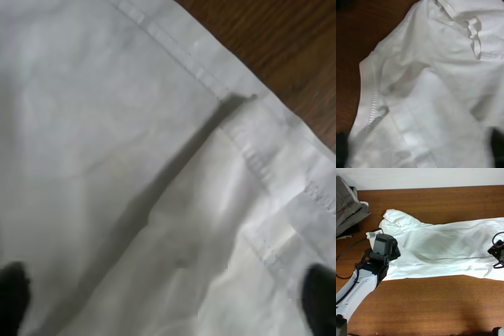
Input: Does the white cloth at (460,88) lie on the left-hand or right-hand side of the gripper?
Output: right
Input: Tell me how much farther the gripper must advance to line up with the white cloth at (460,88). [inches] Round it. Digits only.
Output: 5
